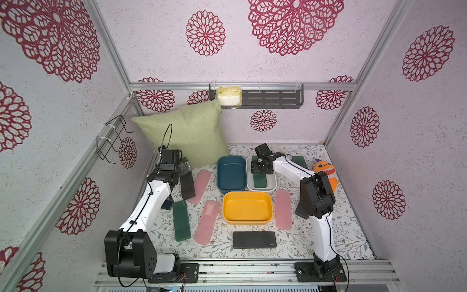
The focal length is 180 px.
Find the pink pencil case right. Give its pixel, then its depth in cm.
(283, 218), 90.8 cm
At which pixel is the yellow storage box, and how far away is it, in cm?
(239, 208), 94.7 cm
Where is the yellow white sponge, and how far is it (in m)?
(229, 95), 0.917 m
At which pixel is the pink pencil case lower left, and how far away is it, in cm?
(205, 228), 87.6 cm
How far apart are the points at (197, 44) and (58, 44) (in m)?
0.486
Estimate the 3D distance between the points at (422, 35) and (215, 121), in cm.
83.7
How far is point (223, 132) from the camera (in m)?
1.214
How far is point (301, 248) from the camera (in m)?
0.821
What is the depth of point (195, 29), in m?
0.772
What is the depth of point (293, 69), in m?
0.908
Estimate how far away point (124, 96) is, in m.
0.942
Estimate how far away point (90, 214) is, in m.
0.716
